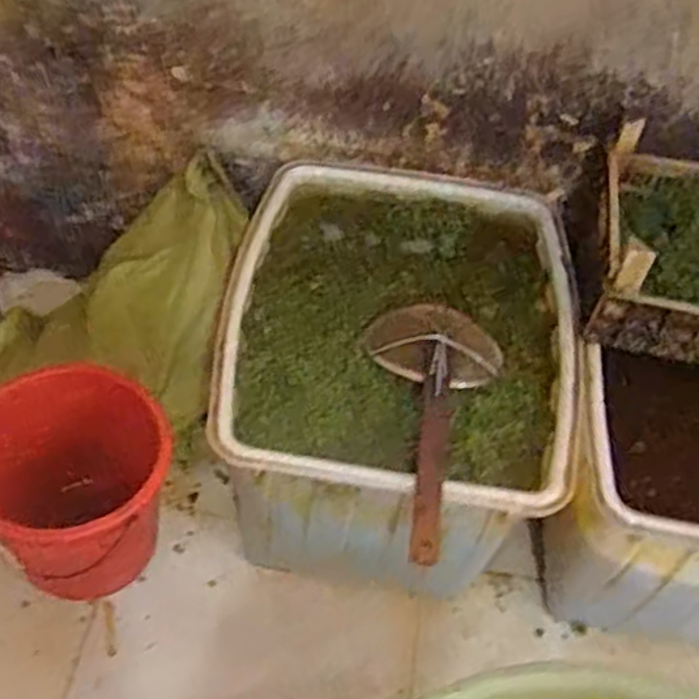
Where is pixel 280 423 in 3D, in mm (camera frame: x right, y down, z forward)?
(-109, 117, 1285)

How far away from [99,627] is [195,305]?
0.676 metres

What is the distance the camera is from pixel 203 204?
5.707 feet

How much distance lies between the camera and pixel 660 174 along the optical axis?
1.584 metres

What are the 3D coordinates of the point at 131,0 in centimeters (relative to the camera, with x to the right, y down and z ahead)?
(-40.0, -63.1, 154.0)

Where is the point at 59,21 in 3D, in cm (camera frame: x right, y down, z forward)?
(-54.8, -61.4, 157.6)

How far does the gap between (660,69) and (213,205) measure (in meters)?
0.851

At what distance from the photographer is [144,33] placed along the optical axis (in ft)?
5.162

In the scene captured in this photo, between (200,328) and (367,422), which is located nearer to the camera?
(367,422)

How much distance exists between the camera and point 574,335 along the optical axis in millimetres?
1489

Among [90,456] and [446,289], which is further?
[446,289]

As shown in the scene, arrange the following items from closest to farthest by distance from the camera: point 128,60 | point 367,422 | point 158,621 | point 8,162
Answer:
point 367,422 < point 158,621 < point 128,60 < point 8,162

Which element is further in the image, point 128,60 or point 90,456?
point 128,60

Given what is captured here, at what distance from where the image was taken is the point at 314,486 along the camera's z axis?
4.120 ft

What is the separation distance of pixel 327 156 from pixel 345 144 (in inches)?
1.72

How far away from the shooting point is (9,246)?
189.6 cm

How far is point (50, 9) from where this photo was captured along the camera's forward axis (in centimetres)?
156.2

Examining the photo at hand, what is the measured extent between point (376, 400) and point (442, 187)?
54.5 centimetres

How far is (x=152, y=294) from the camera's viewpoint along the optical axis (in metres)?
1.758

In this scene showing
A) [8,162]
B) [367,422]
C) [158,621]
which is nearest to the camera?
[367,422]

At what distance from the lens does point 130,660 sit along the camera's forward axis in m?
1.423

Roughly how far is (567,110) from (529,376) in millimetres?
501

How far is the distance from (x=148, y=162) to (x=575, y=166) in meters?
0.845
